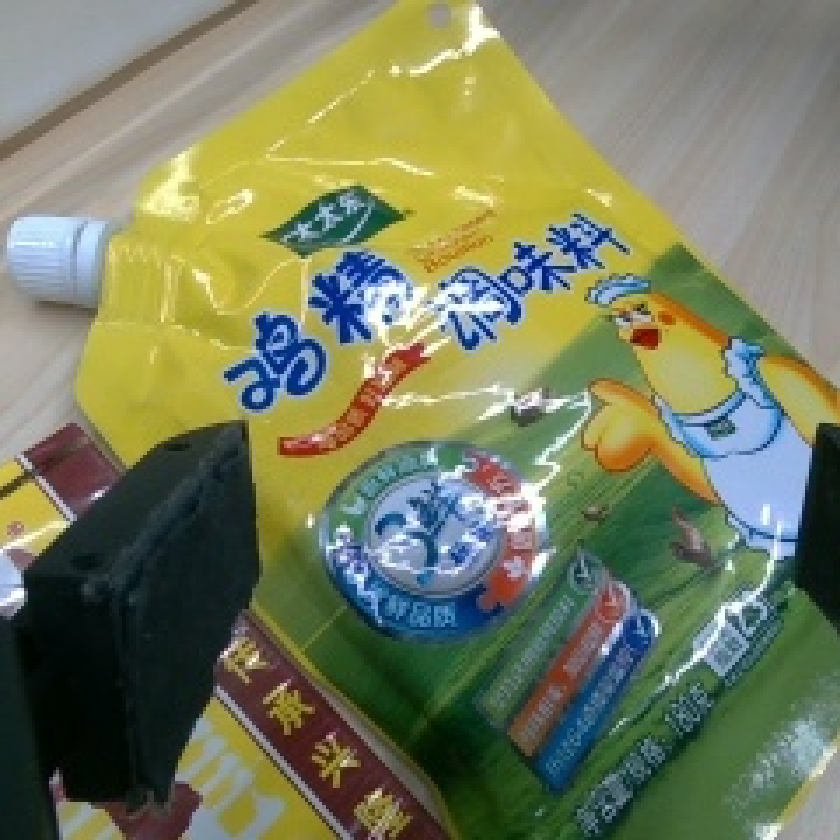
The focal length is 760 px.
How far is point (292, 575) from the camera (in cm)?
14.4
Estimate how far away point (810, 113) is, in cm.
27.5
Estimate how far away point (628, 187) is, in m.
0.214
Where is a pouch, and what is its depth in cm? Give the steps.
Location: (474, 400)
Edges: (201, 144), (812, 781)
Size in pixels = sqrt((812 - 201)**2 + (781 - 144)**2) = 883 px
True size ~ 20.1 cm
Distance from the camera = focal length * true size / size in pixels = 760 * 20.1 / 883 = 17.3 cm
